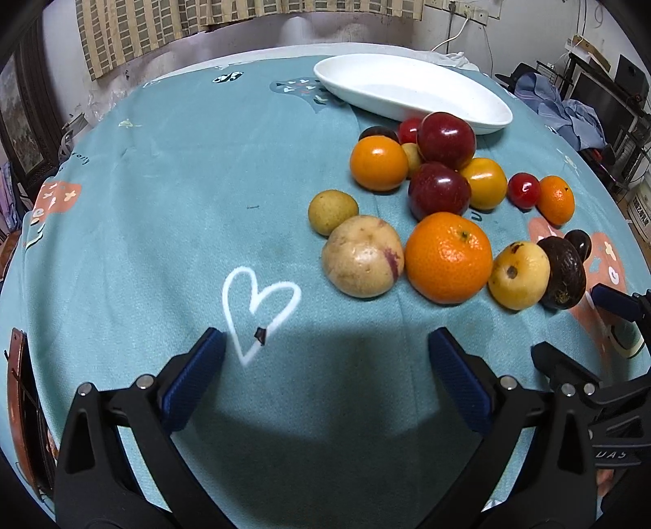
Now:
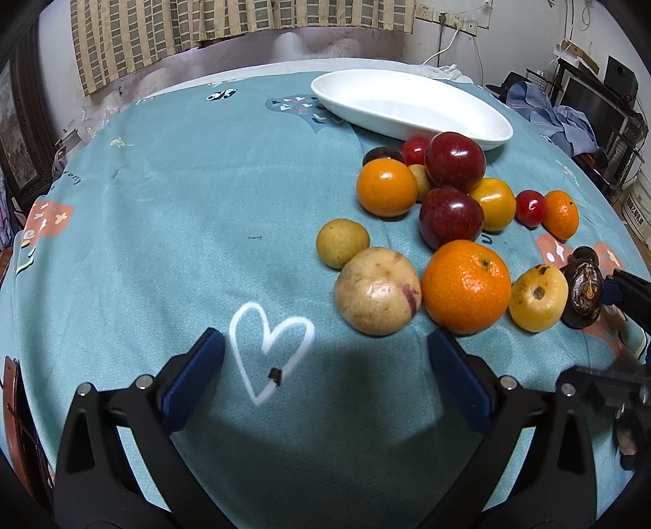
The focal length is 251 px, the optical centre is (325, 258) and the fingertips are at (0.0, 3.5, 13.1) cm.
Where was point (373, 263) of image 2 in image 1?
[358, 227]
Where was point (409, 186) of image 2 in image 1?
[399, 162]
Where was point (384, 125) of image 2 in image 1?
[382, 106]
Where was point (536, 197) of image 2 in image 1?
[530, 180]
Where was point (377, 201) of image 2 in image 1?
[368, 175]
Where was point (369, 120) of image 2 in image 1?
[368, 102]
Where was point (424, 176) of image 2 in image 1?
[416, 154]
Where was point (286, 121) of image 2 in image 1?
[288, 103]
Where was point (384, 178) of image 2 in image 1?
[375, 153]
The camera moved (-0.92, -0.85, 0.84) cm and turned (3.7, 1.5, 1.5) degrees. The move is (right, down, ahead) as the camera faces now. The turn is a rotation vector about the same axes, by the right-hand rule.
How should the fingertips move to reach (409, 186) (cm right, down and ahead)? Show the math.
Same point in image 1: (399, 162)
Lens distortion: small
With the camera's turn undone = (399, 162) rotated by (-3.7, -1.5, -1.5) degrees = (388, 179)
Disparity in x = 388 - 409 = -21 px
Pixels from centre = 388 - 325 = 63 px
Depth = (focal length * move right - pixels from centre * move ahead) / disparity = (251 * (-0.92) - 63 * 0.84) / (-21) = (-230.92 - 52.92) / (-21) = -283.84 / (-21) = 13.5 cm
Right of the camera ~ 4.9 cm
Down from the camera ~ -4.2 cm
From the fingertips = (right, down, depth) - fingertips = (4.9, -4.2, 13.5) - (0.0, 3.5, 13.1) = (4.9, -7.7, 0.4) cm
Between the fingers? no
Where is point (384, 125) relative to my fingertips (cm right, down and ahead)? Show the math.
Same point in image 1: (382, 106)
Lens distortion: large, but it mostly cancels out here
With the camera's turn undone = (382, 106) rotated by (-3.7, -1.5, -1.5) degrees = (370, 127)
Disparity in x = 370 - 384 = -14 px
Pixels from centre = 370 - 325 = 45 px
Depth = (focal length * move right - pixels from centre * move ahead) / disparity = (251 * (-0.92) - 45 * 0.84) / (-14) = (-230.92 - 37.8) / (-14) = -268.72 / (-14) = 19.2 cm
Right of the camera ~ 5.1 cm
Down from the camera ~ -11.6 cm
From the fingertips = (right, down, depth) - fingertips = (5.1, -11.6, 19.2) - (0.0, 3.5, 13.1) = (5.1, -15.1, 6.1) cm
Between the fingers? no
